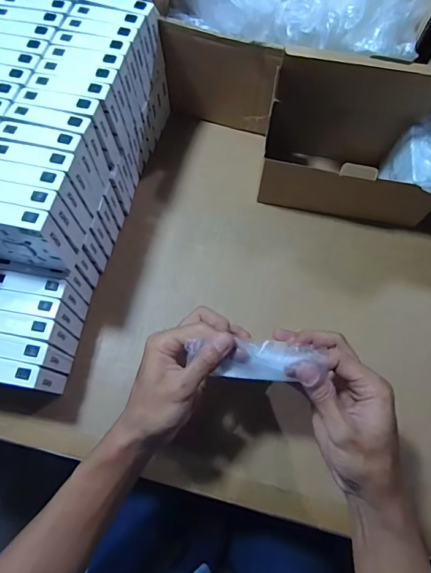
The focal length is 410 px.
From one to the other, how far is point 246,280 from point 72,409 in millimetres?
250

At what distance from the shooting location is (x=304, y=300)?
1.638 feet

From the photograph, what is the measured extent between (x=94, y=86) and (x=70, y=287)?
0.685 feet

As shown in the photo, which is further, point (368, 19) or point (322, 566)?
point (322, 566)

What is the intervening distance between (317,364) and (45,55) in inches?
16.23

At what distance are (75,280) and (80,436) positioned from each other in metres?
0.169

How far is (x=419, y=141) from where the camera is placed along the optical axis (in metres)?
0.468

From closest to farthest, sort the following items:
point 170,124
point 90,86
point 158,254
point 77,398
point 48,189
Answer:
1. point 48,189
2. point 90,86
3. point 77,398
4. point 158,254
5. point 170,124

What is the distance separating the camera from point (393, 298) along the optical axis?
0.512 m

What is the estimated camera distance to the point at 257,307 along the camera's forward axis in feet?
1.633

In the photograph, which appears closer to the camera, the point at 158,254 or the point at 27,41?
the point at 27,41

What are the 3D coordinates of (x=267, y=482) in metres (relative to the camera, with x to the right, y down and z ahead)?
(0.055, 0.204, 0.442)

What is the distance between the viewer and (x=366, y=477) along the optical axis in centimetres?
32.5

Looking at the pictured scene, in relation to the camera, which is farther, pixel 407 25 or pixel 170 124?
pixel 170 124

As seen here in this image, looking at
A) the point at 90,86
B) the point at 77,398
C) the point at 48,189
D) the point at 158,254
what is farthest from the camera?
the point at 158,254

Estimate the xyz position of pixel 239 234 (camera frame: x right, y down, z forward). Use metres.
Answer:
(0.031, -0.070, 0.535)

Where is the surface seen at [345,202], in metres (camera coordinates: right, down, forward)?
(0.174, -0.114, 0.543)

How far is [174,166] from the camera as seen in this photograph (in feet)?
1.873

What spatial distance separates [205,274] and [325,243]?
0.162 meters

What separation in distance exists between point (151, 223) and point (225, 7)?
0.268m

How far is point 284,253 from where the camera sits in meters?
0.525

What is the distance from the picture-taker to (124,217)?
53.7 centimetres

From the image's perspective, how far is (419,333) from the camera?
0.500 m
